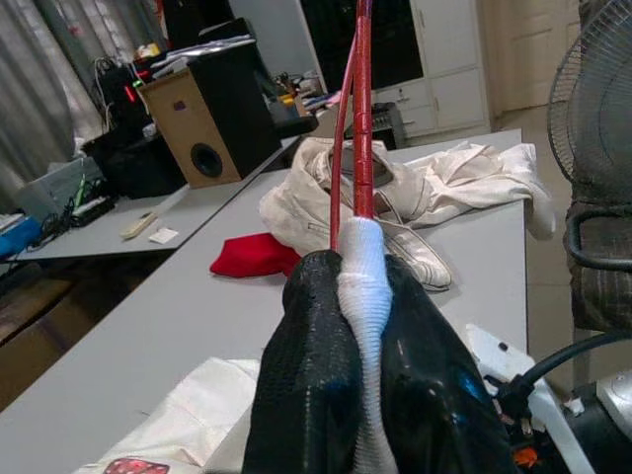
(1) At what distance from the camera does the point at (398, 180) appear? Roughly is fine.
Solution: 673 millimeters
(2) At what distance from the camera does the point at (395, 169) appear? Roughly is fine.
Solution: 682 millimeters
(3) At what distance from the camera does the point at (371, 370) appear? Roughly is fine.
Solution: 63 millimeters
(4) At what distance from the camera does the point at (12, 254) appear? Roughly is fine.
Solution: 1282 millimeters
